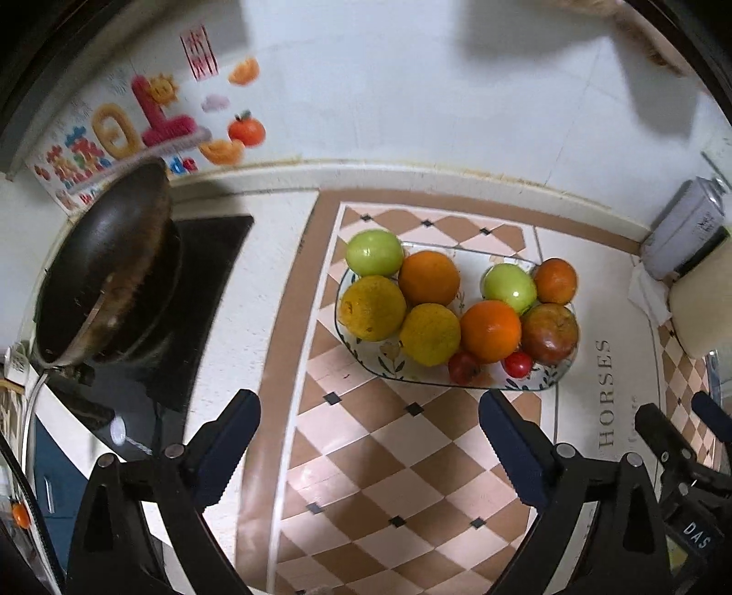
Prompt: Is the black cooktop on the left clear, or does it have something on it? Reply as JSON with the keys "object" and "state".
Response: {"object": "black cooktop", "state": "has a pan on it"}

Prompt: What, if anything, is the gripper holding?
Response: Nothing

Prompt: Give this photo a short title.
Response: Kitchen counter seen from a robot's wrist

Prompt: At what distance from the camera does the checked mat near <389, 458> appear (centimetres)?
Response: 24.5 centimeters.

